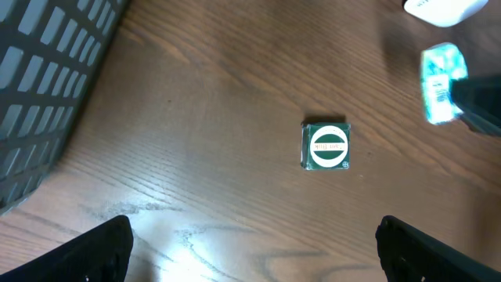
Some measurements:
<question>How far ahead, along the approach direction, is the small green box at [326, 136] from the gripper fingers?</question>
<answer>Approximately 24.0cm.</answer>
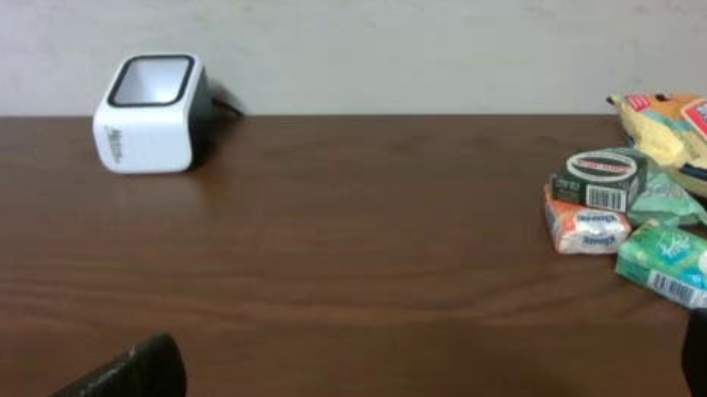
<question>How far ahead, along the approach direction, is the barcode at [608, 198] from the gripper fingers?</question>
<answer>Approximately 27.6cm.</answer>
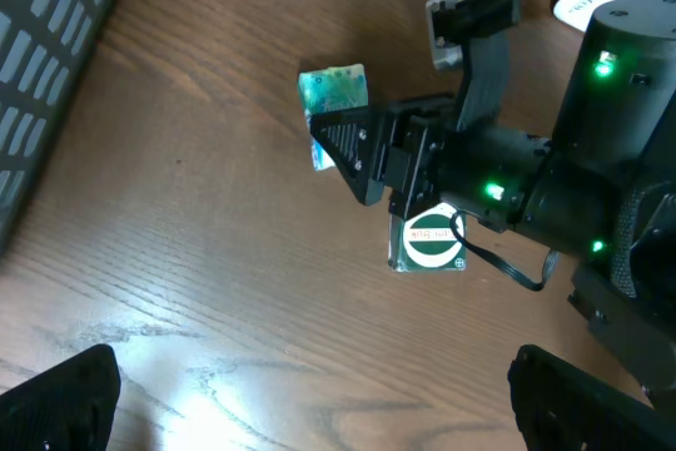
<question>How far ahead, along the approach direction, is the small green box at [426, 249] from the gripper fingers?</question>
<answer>Approximately 23.0cm.</answer>
